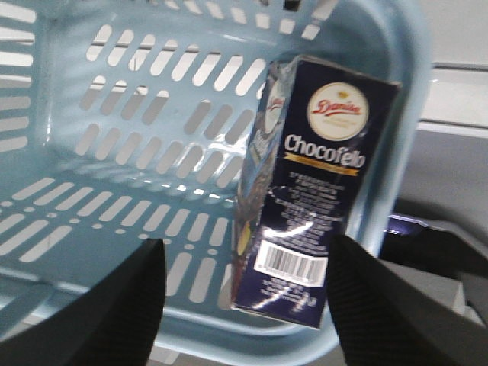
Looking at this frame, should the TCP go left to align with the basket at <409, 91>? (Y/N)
N
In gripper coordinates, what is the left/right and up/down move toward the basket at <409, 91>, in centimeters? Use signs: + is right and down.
(7.1, -4.4)
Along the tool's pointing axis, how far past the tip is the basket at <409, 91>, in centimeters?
6.1
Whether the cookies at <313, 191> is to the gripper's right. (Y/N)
Y
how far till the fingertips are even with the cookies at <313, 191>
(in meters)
0.057
